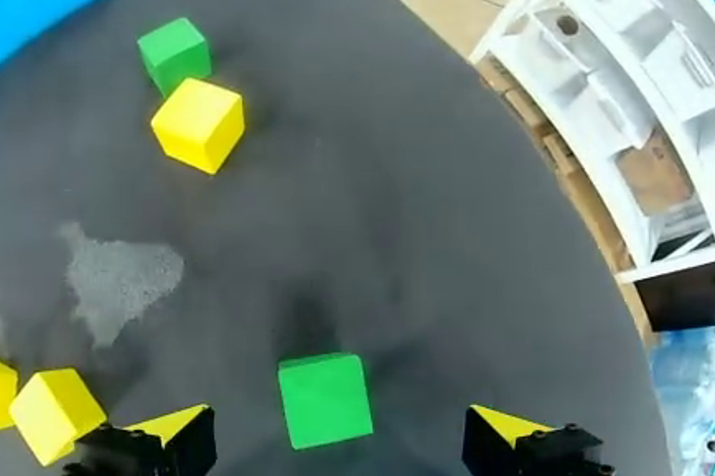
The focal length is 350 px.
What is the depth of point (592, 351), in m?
0.179
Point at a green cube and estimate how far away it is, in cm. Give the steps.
Position in the image: (327, 402)
Opposite edges: (284, 407), (368, 393)
Size in pixels = sqrt((368 - 284)^2 + (407 - 393)^2) = 85 px
Actual size ≈ 3.0 cm
Depth = focal length * actual size / size in pixels = 350 * 3.0 / 85 = 12.4 cm
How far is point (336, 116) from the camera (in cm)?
16.6
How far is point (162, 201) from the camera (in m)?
0.143
